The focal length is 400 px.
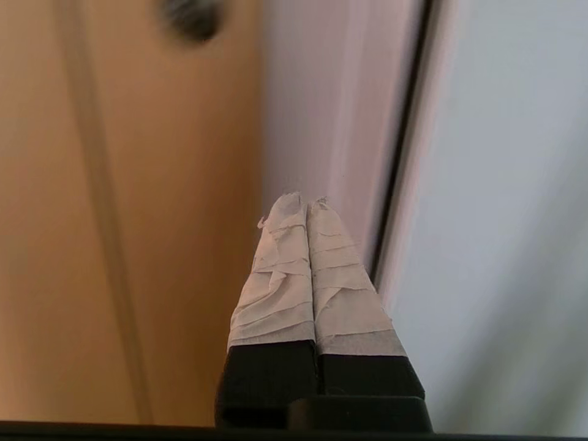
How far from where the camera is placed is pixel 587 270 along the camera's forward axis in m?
0.507

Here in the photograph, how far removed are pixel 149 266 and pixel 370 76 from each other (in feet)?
0.962

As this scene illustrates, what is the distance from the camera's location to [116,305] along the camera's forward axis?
0.397 metres

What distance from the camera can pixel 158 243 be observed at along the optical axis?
14.43 inches

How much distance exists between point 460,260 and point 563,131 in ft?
0.596

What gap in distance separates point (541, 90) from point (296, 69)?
25.2 centimetres

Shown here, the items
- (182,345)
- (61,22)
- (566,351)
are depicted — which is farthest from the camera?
(566,351)

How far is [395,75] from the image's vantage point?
0.415 metres

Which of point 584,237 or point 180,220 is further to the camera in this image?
point 584,237

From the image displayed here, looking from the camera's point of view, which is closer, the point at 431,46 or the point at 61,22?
the point at 61,22

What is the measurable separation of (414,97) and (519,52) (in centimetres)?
10.5

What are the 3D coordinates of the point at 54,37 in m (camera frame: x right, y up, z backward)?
(-0.192, 0.148, -0.305)

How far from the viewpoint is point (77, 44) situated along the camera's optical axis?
0.304 m

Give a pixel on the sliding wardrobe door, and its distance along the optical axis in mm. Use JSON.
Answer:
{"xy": [532, 215], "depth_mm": 486}

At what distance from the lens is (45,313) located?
40.8 cm

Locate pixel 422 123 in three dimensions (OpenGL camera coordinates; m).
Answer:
(0.142, 0.108, -0.456)

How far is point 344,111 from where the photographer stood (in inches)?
17.04

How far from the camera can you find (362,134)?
1.455 ft
